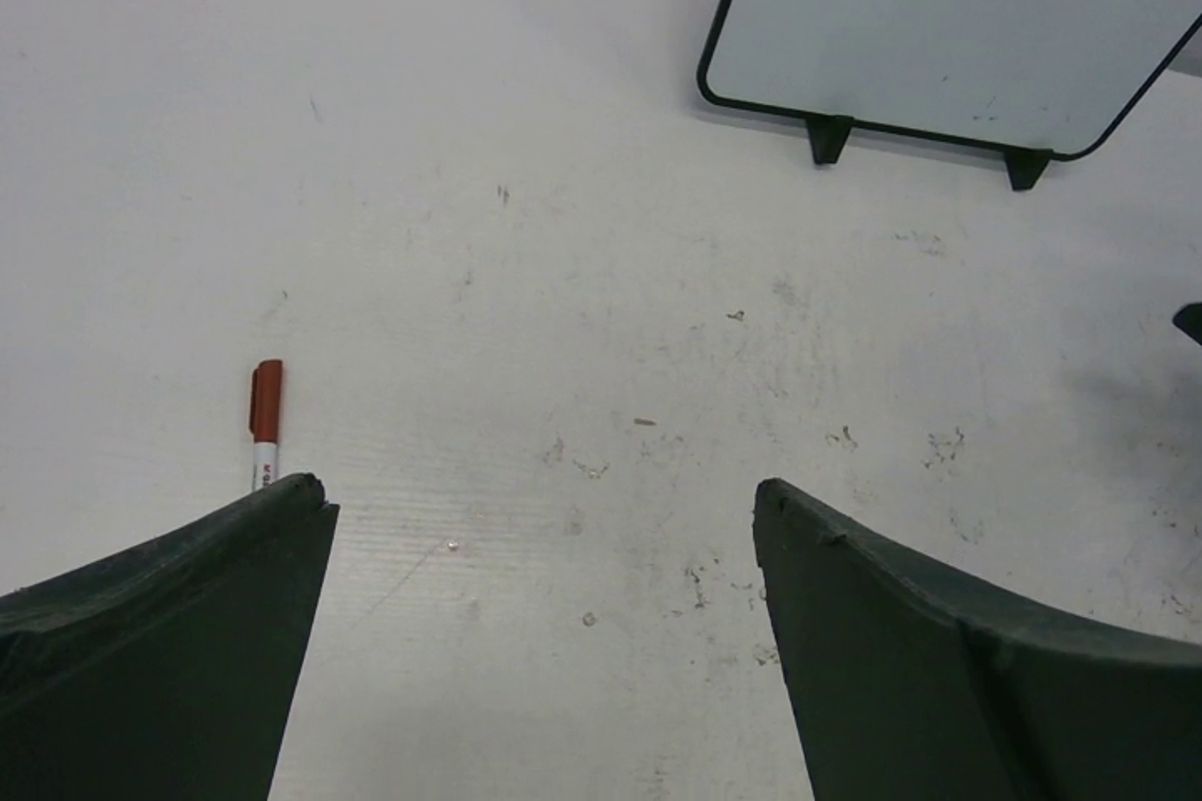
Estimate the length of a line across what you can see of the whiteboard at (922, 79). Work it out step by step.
Real size ≈ 29.7 cm
Opposite edges: (698, 79), (1152, 79)
Size in pixels = 1152 − 698 = 454 px
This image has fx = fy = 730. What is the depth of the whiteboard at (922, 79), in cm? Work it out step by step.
Depth = focal length × real size / size in pixels = 730 × 29.7 / 454 = 47.8 cm
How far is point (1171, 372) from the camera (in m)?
0.498
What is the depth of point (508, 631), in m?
0.354
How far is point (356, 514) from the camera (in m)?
0.353
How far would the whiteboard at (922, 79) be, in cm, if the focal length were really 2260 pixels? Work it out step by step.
Depth = focal length × real size / size in pixels = 2260 × 29.7 / 454 = 147.8 cm
